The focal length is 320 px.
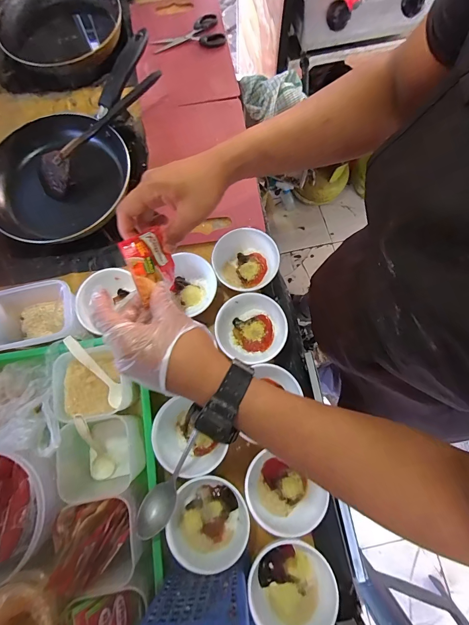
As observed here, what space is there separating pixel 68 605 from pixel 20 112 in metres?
0.733

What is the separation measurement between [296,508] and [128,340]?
0.950 feet

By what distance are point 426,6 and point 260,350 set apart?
0.945 m

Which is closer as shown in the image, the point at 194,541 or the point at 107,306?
the point at 107,306

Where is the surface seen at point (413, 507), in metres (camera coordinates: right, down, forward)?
(0.138, 0.149, 0.257)

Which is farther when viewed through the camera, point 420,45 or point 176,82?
point 176,82

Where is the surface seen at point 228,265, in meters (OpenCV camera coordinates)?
(-0.009, -0.071, 0.475)

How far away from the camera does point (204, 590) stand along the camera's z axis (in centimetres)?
33.4

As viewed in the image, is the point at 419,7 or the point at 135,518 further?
the point at 419,7

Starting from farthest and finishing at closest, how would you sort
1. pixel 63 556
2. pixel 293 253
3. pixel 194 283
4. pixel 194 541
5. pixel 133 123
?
pixel 293 253 → pixel 133 123 → pixel 194 283 → pixel 194 541 → pixel 63 556

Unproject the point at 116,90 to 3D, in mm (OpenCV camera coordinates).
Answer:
(-192, -360, 495)

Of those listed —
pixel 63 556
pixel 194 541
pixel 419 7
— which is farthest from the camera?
pixel 419 7

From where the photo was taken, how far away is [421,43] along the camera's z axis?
33.1 cm

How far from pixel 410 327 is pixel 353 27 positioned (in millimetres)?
860

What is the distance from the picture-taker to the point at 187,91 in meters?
0.568

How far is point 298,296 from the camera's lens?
1367 mm

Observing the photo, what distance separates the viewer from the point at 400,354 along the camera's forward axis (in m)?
0.353

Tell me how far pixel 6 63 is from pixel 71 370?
26.15 inches

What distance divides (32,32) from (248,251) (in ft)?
2.213

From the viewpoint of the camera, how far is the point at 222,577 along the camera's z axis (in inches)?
13.99

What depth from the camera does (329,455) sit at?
275 millimetres

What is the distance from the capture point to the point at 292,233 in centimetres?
147.7

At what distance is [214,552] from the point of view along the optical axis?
0.380 metres
